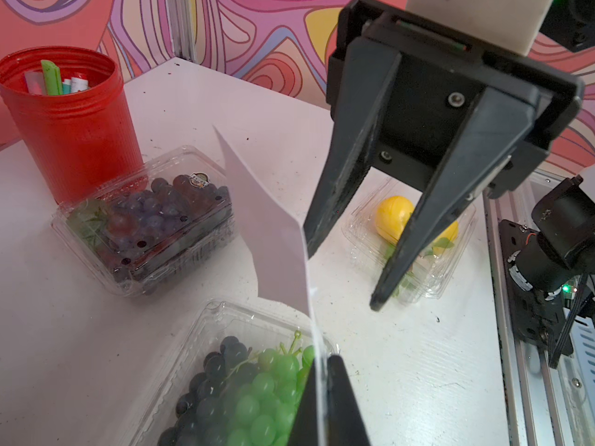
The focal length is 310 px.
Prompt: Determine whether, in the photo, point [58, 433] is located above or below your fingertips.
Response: Below.

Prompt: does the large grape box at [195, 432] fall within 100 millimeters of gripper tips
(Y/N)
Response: N.

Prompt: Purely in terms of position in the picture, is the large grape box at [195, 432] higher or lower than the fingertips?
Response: Lower.

